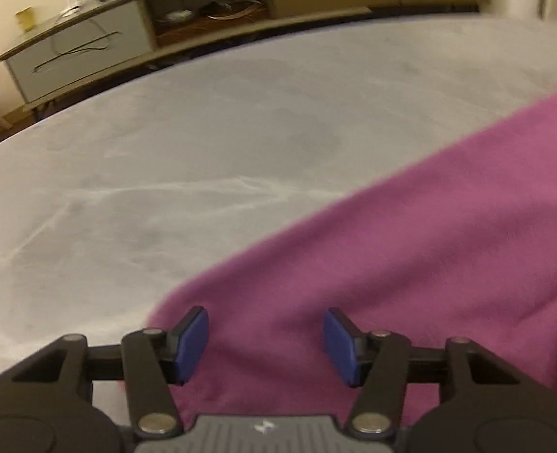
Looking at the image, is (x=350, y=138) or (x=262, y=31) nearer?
(x=350, y=138)

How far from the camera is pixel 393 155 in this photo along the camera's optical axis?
213 millimetres

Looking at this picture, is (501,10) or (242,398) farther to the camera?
(501,10)

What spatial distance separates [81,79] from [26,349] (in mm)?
1432

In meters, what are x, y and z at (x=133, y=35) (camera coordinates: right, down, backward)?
(-0.557, -0.746, -1.174)

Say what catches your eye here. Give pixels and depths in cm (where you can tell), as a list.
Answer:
- long low sideboard (243, 2): 131.4 cm
- purple garment (456, 234)
- grey table (166, 175): 23.1 cm

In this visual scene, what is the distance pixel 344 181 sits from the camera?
0.20 m

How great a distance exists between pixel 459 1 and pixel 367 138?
168.9cm

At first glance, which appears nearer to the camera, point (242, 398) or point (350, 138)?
point (242, 398)

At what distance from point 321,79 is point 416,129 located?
0.334 ft

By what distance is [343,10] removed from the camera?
4.173 feet

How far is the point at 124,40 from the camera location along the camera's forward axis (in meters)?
1.18

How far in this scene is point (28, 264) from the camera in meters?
0.20

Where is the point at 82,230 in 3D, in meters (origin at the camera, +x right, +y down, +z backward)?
(-0.128, 0.002, -0.211)

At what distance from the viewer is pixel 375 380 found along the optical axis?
73mm

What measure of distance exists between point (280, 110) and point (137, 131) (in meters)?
0.12

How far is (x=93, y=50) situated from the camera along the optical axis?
1.16 metres

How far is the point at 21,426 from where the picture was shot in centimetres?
4.8
